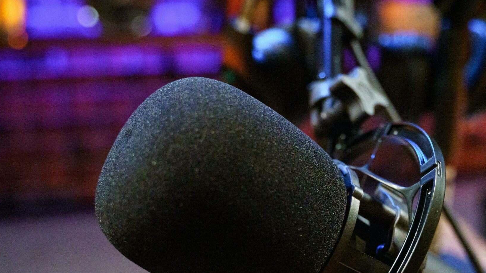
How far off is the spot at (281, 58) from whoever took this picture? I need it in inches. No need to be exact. 20
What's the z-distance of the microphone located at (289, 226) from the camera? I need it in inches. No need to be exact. 12
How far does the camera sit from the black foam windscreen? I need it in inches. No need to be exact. 11
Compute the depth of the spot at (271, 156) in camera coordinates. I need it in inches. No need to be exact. 12
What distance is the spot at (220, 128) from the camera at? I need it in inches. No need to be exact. 11
